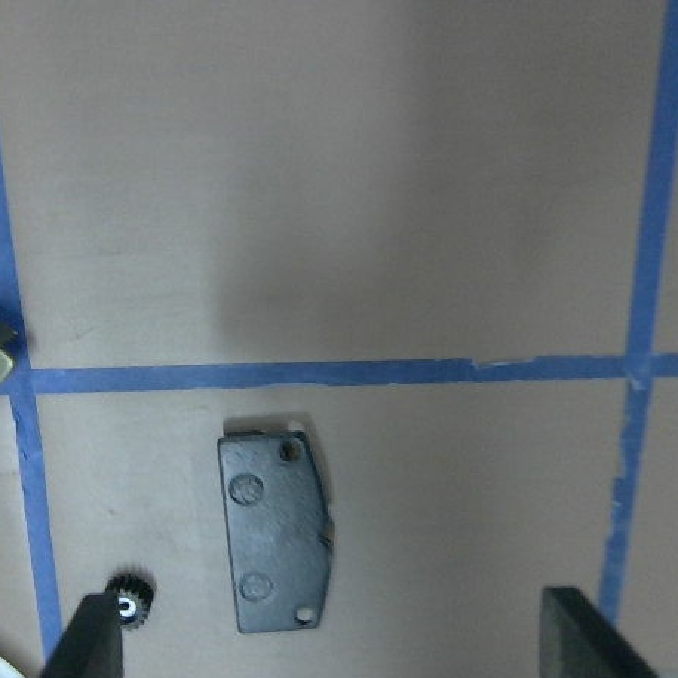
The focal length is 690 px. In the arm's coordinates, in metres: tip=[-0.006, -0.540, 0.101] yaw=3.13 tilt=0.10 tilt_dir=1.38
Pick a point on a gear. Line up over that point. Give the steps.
Gear: pixel (135, 594)
Spot straight below the gripper: (311, 447)
Offset right in the picture ≈ -0.074 m
Offset up in the picture ≈ -0.065 m
Picture right, in the arm's axes = (cos(yaw), sin(yaw)) = (cos(3.13), sin(3.13)) = (-1.000, 0.012)
Picture up, in the arm's axes = (-sin(yaw), cos(yaw)) = (-0.012, -1.000)
Move = offset right · picture right + offset up · picture up = -0.074 · (-1.000, 0.012) + (-0.065) · (-0.012, -1.000) = (0.075, 0.064) m
New position = tip + move = (-0.006, -0.540) + (0.075, 0.064) = (0.069, -0.476) m
Distance to move = √(0.075² + 0.064²) = 0.099 m
Lined up before moving (within 0.02 m)? 0.099 ≥ 0.02, so no
